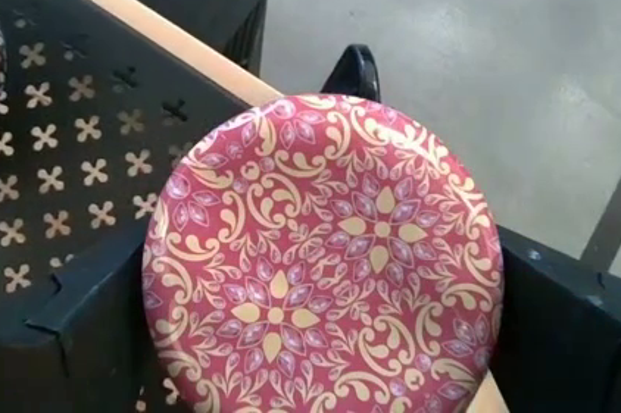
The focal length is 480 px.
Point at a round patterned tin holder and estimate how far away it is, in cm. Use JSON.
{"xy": [324, 257], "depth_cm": 8.1}
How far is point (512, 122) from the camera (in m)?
1.095
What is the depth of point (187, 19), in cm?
62.9
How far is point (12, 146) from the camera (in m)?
0.249
